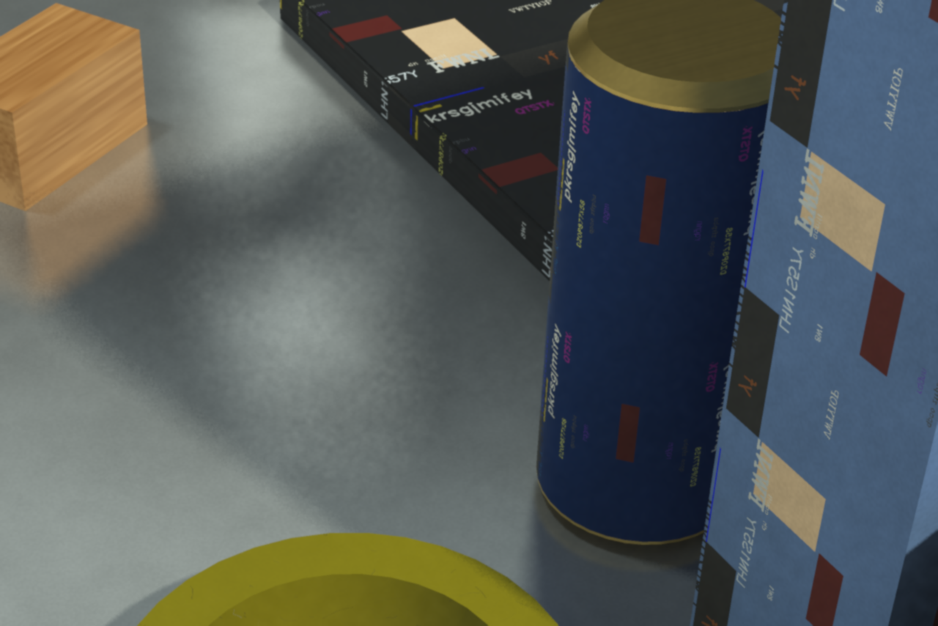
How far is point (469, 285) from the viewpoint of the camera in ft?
1.817

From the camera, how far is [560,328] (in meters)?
0.440

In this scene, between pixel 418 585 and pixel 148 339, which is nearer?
pixel 418 585

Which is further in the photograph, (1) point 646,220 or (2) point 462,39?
(2) point 462,39

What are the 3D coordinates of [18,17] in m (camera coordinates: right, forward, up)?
(-0.166, 0.679, 0.109)

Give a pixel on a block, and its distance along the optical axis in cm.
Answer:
[64,99], 57.7 cm

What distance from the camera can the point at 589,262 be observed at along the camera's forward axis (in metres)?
0.419

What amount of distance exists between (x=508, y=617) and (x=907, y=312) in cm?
14.2

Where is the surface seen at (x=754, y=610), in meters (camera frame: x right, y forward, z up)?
(0.058, 0.374, -0.061)

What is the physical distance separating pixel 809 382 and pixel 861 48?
0.067 meters

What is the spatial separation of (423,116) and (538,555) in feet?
0.626

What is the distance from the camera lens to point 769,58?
396 millimetres

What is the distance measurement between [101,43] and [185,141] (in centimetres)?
4.4

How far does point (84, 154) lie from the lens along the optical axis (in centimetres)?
59.5

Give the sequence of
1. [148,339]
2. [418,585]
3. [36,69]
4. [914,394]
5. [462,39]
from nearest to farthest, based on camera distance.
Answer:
[914,394] < [418,585] < [148,339] < [36,69] < [462,39]

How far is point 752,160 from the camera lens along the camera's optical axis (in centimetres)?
39.8

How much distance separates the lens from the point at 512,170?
0.578 metres

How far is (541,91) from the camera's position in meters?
0.618
